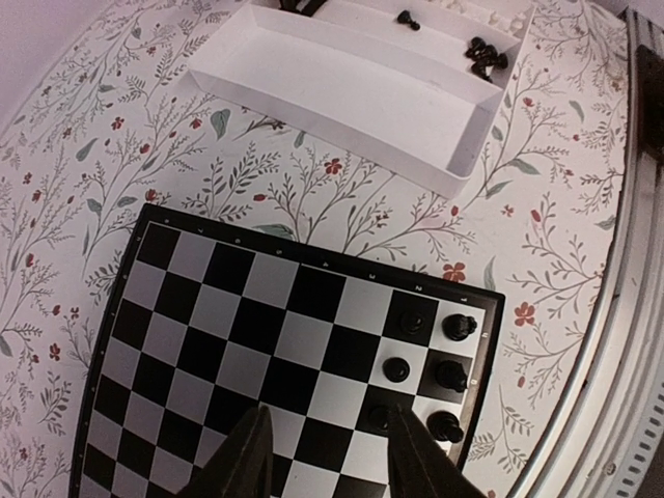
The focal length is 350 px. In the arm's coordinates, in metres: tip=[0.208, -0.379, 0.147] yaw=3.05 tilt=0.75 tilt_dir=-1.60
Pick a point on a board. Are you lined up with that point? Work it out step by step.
Board: at (229, 319)
Where the gripper would land, going straight down: (342, 385)
Error right in the image ≈ -0.075 m
Error up in the image ≈ 0.042 m
Image right, in the arm's axes = (cos(yaw), sin(yaw)) = (cos(3.05), sin(3.05)) = (-0.996, 0.091)
Image up, in the arm's axes = (-sin(yaw), cos(yaw)) = (-0.091, -0.996)
Move = error right × image right + error up × image up = -0.075 × (-0.996, 0.091) + 0.042 × (-0.091, -0.996) = (0.071, -0.049) m
Goal = tip + move = (0.208, -0.379) + (0.071, -0.049) = (0.279, -0.428) m
Distance to move = √(0.071² + (-0.049)²) = 0.086 m
Lined up (within 0.02 m)? 0.086 ≥ 0.02, so no
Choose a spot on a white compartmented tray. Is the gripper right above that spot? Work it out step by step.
White compartmented tray: at (390, 92)
Where the gripper would land, going straight down: (342, 385)
Error right in the image ≈ 0.045 m
Error up in the image ≈ 0.235 m
Image right, in the arm's axes = (cos(yaw), sin(yaw)) = (cos(3.05), sin(3.05)) = (-0.996, 0.091)
Image up, in the arm's axes = (-sin(yaw), cos(yaw)) = (-0.091, -0.996)
Move = error right × image right + error up × image up = 0.045 × (-0.996, 0.091) + 0.235 × (-0.091, -0.996) = (-0.066, -0.230) m
Goal = tip + move = (0.208, -0.379) + (-0.066, -0.230) = (0.142, -0.609) m
Distance to move = √((-0.066)² + (-0.230)²) = 0.239 m
Lined up (within 0.02 m)? 0.239 ≥ 0.02, so no
